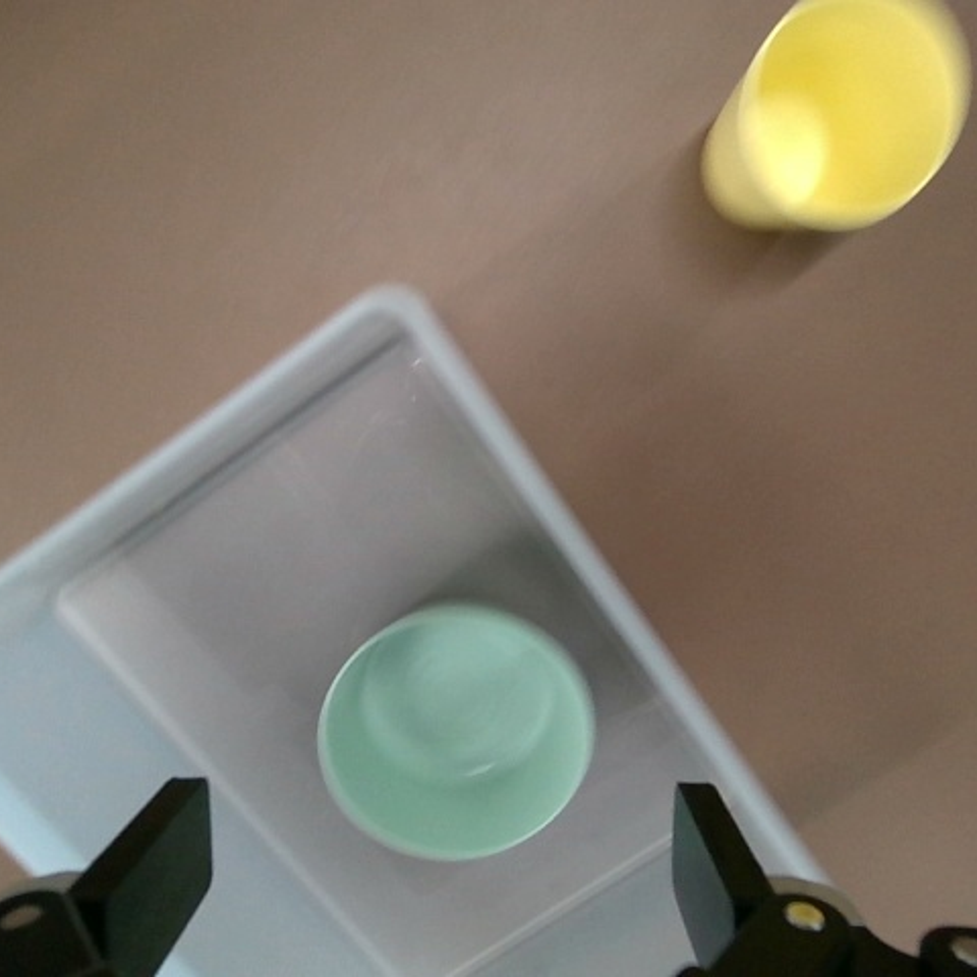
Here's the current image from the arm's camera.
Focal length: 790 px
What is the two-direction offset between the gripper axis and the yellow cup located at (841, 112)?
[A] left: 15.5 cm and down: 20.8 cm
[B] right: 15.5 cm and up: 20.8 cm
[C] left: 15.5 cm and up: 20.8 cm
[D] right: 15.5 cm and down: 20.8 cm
[B]
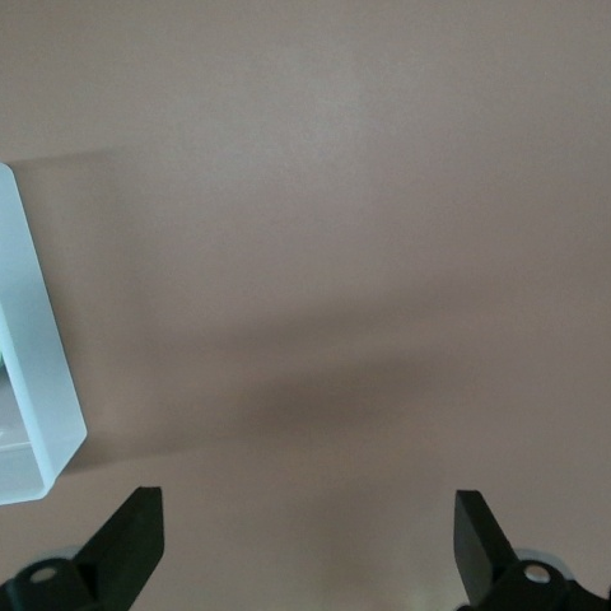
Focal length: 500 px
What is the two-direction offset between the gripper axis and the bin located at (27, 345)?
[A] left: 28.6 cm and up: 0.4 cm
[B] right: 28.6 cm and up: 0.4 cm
[A]
